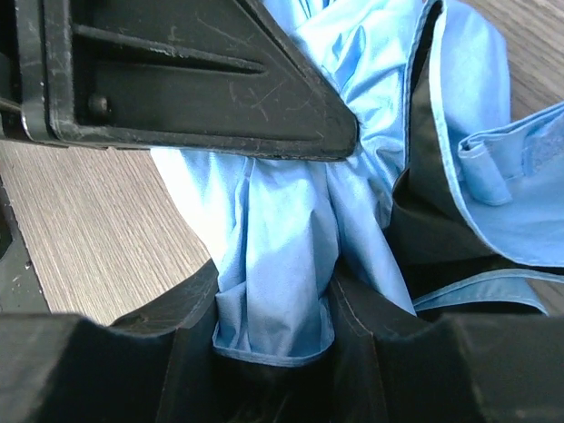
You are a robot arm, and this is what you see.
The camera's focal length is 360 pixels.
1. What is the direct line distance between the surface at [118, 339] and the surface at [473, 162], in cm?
approx. 9.5 cm
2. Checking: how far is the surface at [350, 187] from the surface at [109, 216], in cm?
approx. 18.9 cm
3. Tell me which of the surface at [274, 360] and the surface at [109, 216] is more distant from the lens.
the surface at [109, 216]
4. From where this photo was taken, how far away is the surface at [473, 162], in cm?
approx. 9.7 cm
